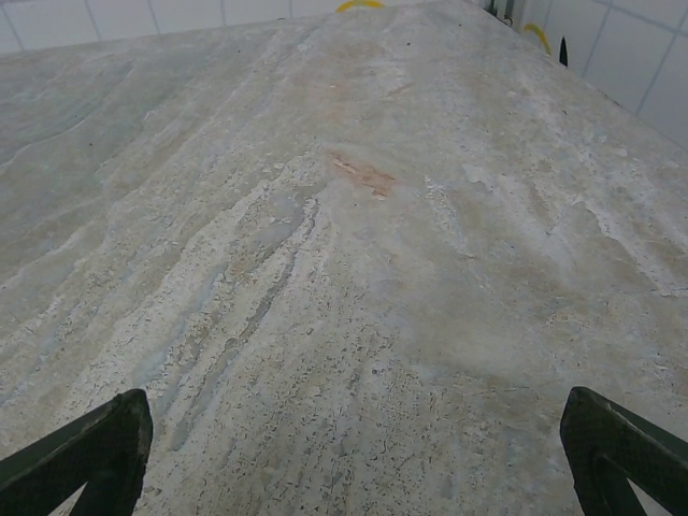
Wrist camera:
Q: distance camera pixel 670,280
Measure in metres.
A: Roughly 0.171 m.
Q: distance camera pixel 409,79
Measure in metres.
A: Roughly 0.317 m.
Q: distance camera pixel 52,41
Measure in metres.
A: Roughly 0.438 m.
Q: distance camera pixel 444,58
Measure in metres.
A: Roughly 0.342 m.
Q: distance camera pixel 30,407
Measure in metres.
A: Roughly 0.147 m.
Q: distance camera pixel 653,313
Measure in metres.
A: Roughly 0.160 m.
